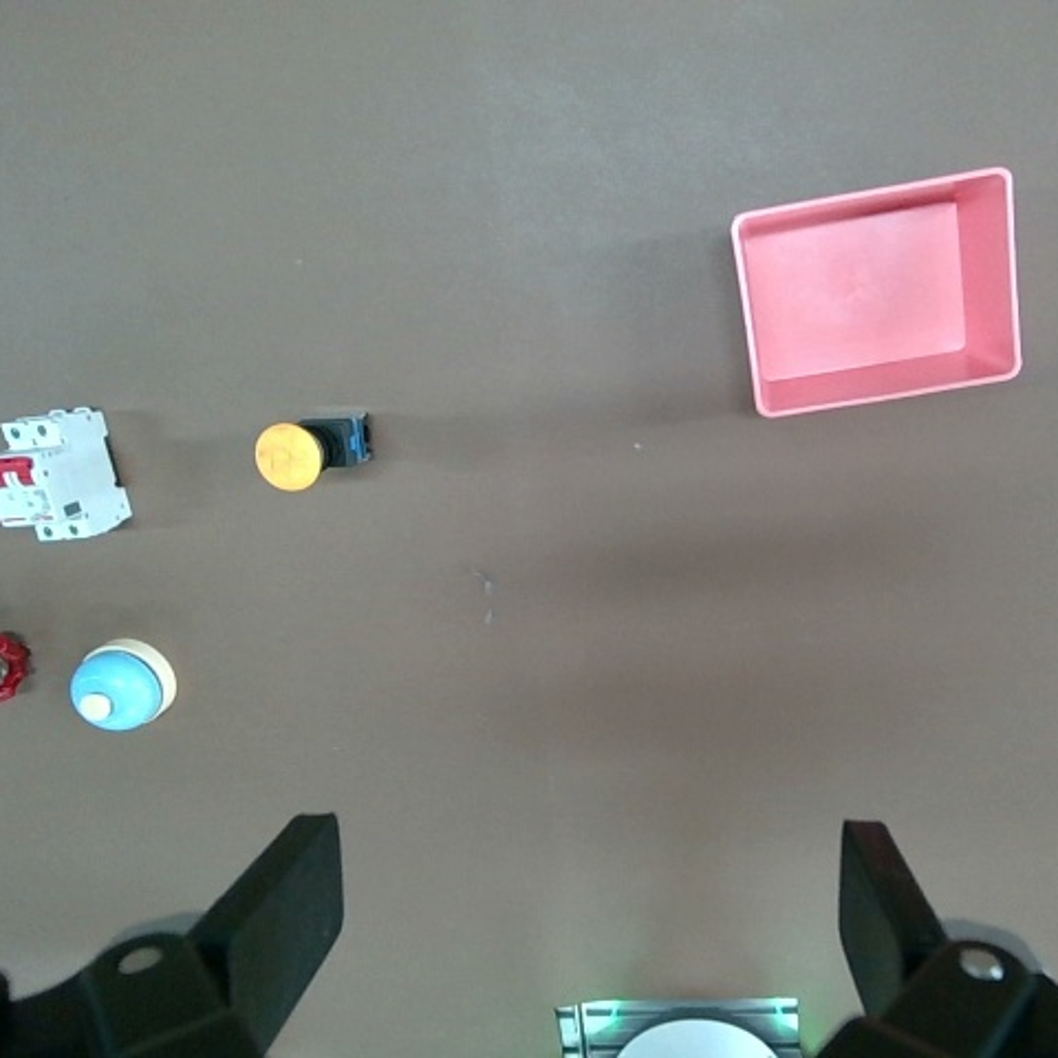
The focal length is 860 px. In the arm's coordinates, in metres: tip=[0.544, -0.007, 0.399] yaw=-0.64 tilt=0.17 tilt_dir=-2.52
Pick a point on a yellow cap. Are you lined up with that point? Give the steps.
Yellow cap: at (285, 452)
Going straight down, the gripper lands at: (665, 449)
Offset right in the picture ≈ -0.214 m
Offset up in the picture ≈ 0.014 m
Picture right, in the arm's axes = (cos(yaw), sin(yaw)) = (cos(-0.64), sin(-0.64)) = (0.802, -0.597)
Picture up, in the arm's axes = (-sin(yaw), cos(yaw)) = (0.597, 0.802)
Move = offset right × picture right + offset up × picture up = -0.214 × (0.802, -0.597) + 0.014 × (0.597, 0.802) = (-0.163, 0.139) m
Goal = tip + move = (0.544, -0.007) + (-0.163, 0.139) = (0.381, 0.132) m
Length of the move = √((-0.163)² + 0.139²) = 0.214 m
Lined up (within 0.02 m)? 0.214 ≥ 0.02, so no
